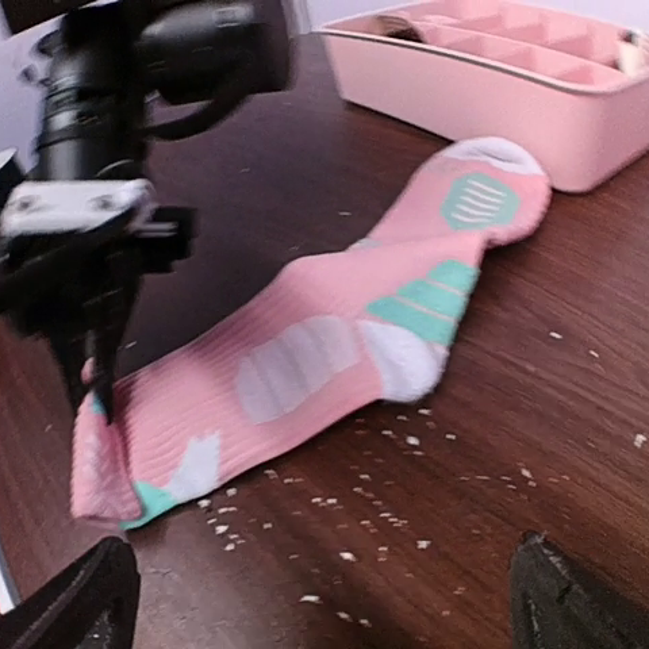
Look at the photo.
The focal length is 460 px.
> To hold on to the part of the pink divided tray at 527,75 with a single half-width crop, which side should I cut away, left or right?
Left.
> Pushing the pink divided tray at 527,75 rightward: does that bring it nearer the image centre?
No.
